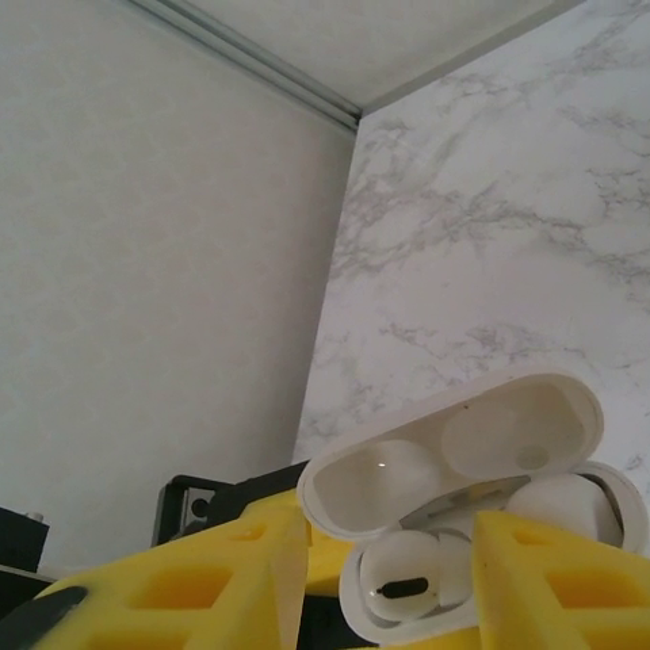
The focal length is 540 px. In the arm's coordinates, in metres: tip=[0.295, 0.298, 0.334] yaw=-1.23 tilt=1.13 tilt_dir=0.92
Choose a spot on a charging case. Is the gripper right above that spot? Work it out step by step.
Charging case: at (443, 459)
Spot straight below the gripper: (433, 534)
Offset right in the picture ≈ 0.007 m
Offset up in the picture ≈ 0.013 m
Picture right, in the arm's axes = (cos(yaw), sin(yaw)) = (cos(-1.23), sin(-1.23)) = (0.334, -0.942)
Picture up, in the arm's axes = (-sin(yaw), cos(yaw)) = (0.942, 0.334)
Move = offset right * picture right + offset up * picture up = 0.007 * (0.334, -0.942) + 0.013 * (0.942, 0.334) = (0.015, -0.002) m
Target = tip + move = (0.295, 0.298) + (0.015, -0.002) = (0.310, 0.296) m
Distance to move = sqrt(0.015^2 + (-0.002)^2) = 0.015 m
Lined up (within 0.02 m)? 0.015 < 0.02, so yes
